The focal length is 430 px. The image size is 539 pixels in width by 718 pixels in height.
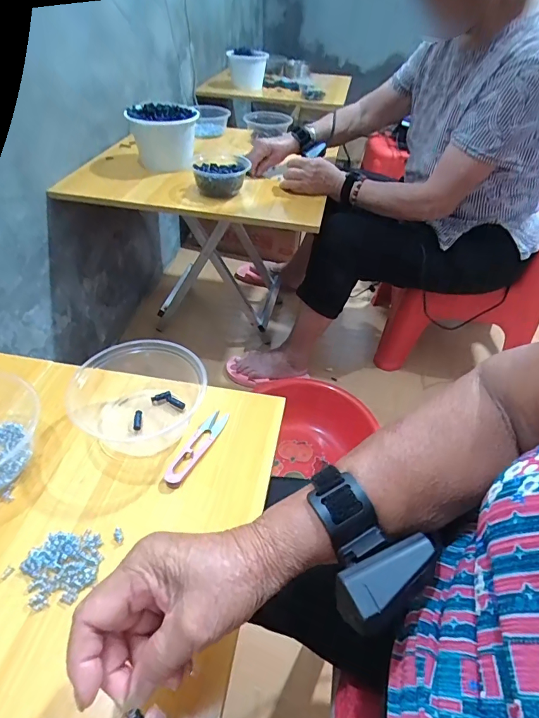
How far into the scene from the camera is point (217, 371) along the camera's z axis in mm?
1242

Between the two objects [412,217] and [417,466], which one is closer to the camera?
[417,466]

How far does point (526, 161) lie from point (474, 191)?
10.3cm

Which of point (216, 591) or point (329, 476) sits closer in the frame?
point (216, 591)

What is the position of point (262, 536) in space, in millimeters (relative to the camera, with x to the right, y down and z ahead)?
(-4, 117, 281)

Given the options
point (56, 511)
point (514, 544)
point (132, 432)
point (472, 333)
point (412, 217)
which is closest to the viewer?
point (514, 544)

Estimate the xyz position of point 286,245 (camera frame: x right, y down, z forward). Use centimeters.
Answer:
(6.4, -41.5, 155.6)

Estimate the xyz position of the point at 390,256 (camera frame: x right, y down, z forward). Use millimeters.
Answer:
(273, -233, 965)

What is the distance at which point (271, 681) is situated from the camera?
28.41 inches

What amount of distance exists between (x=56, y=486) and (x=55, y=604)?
0.11 metres

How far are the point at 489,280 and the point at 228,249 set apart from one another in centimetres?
91.1

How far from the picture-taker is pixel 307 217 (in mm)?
978

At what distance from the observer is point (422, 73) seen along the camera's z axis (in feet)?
2.98

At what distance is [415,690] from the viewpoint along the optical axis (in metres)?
0.27

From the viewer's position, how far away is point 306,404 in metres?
1.08

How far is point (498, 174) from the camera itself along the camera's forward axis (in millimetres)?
849

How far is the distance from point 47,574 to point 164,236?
1.43 metres

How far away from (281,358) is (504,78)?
0.76 m

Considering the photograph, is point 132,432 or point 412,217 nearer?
point 132,432

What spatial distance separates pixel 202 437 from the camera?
1.507 feet

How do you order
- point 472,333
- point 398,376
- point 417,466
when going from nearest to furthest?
point 417,466, point 398,376, point 472,333

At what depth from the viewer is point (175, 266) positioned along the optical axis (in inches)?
67.08

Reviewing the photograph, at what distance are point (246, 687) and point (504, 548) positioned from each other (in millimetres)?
691
